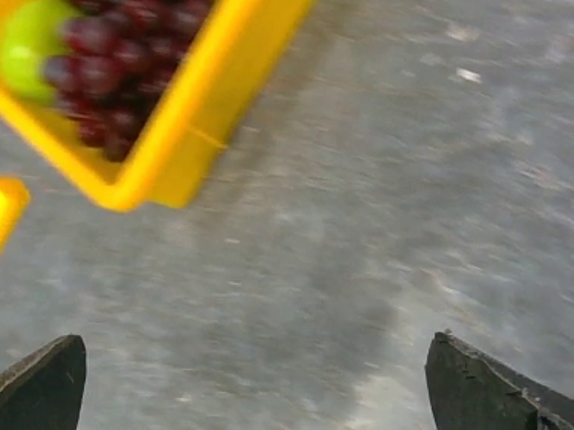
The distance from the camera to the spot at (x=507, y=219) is 28.2 centimeters.
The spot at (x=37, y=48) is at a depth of 39.6 centimeters.
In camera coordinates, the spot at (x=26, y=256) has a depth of 44.5 centimeters.
